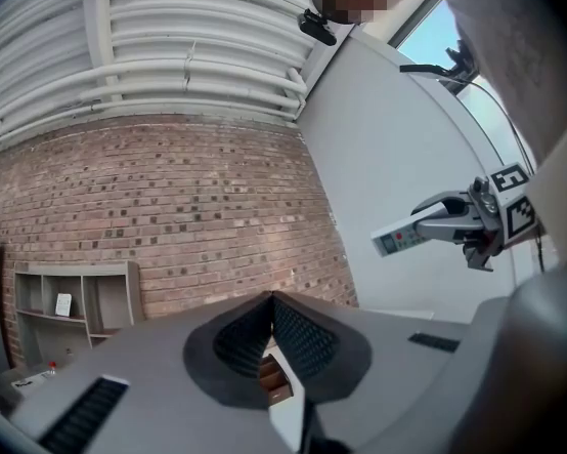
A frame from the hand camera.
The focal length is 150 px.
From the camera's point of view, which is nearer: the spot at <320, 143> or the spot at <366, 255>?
The spot at <366, 255>
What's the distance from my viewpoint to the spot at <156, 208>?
28.4 inches
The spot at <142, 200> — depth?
27.3 inches
